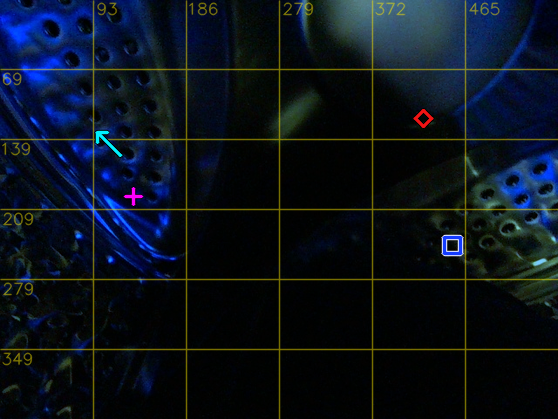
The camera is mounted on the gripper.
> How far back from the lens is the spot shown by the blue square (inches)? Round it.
11
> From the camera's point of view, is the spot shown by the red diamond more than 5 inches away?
yes
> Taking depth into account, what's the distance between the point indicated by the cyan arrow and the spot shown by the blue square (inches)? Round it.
11
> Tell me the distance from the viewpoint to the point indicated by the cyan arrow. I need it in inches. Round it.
9
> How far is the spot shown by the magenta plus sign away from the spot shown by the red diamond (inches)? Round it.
8
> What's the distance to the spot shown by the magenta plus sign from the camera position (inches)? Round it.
10
